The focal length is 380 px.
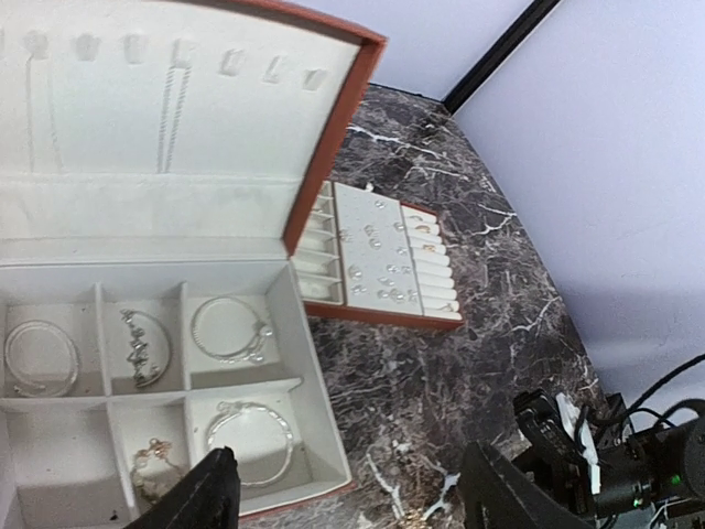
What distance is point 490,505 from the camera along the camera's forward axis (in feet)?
0.218

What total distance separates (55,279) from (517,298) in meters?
0.554

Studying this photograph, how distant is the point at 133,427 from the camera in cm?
22.1

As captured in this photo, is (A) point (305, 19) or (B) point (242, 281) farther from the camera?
(B) point (242, 281)

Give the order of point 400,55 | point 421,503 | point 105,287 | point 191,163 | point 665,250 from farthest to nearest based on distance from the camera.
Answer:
1. point 400,55
2. point 665,250
3. point 421,503
4. point 105,287
5. point 191,163

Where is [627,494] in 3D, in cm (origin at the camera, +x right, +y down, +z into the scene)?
(20.6, 16.5, 18.5)

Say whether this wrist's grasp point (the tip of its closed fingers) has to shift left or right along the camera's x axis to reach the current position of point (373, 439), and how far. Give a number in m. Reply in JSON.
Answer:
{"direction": "right", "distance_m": 0.024}

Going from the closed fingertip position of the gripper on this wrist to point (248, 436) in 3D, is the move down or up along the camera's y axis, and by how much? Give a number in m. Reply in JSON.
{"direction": "down", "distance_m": 0.073}

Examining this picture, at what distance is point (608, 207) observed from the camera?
0.573 m

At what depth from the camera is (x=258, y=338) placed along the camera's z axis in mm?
297

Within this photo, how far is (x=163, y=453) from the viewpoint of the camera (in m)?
0.223

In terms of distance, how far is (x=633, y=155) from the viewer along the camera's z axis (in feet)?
1.695

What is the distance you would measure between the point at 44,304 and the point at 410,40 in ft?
2.223

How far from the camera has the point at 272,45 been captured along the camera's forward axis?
17.7 centimetres

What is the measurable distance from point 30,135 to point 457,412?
0.426 metres

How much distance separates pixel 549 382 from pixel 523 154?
0.470 m

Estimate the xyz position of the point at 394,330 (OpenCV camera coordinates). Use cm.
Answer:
(5.3, 6.5, 37.9)

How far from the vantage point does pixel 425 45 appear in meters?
0.626

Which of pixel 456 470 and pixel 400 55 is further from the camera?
pixel 400 55

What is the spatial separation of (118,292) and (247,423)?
0.448ft

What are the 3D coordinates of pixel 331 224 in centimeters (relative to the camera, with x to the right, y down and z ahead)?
(-1.2, -4.2, 37.6)

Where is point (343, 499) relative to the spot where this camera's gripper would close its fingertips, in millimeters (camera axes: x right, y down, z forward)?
(-3, 134, 173)

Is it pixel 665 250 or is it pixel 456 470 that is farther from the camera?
pixel 665 250

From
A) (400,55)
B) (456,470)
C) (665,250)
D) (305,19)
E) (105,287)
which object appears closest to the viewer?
(305,19)

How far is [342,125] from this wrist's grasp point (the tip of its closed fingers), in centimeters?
19.5

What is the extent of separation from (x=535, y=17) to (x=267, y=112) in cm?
71.6

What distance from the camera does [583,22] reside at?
1.737 feet
